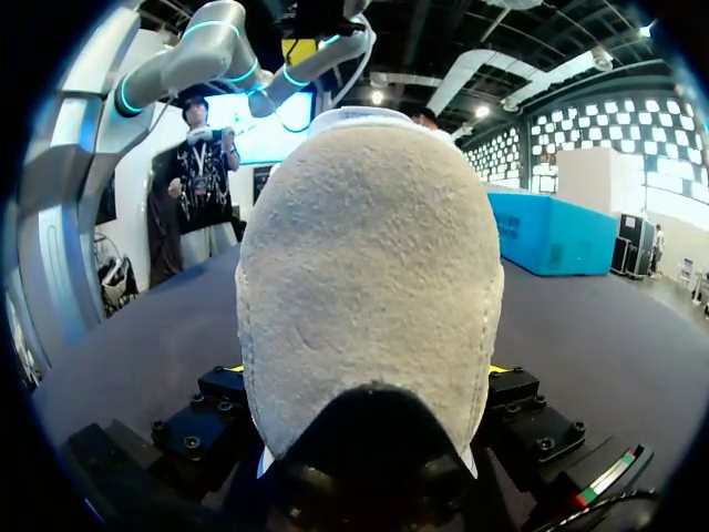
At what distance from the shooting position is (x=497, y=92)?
335.7cm

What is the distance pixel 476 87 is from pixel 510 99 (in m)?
0.77

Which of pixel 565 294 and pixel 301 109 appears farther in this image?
pixel 301 109

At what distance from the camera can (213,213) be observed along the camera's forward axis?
122.8 centimetres

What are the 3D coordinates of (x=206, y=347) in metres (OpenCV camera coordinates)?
(-0.134, 0.061, 0.150)

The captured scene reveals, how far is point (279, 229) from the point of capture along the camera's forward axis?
0.05 m

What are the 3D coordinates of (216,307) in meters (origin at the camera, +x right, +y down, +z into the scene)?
(-0.171, 0.039, 0.217)

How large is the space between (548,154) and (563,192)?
3.272 ft

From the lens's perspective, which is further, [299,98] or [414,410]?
[299,98]

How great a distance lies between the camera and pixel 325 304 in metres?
0.05

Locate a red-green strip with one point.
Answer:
[608, 478]

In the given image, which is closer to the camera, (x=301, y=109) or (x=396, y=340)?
(x=396, y=340)

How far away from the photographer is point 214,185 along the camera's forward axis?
1176 millimetres

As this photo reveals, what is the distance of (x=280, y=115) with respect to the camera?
1500 mm

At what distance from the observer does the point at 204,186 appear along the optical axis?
1.11 meters

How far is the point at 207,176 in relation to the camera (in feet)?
3.66

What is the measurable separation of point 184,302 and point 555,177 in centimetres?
623.5

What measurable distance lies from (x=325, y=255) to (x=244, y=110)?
6.932 feet
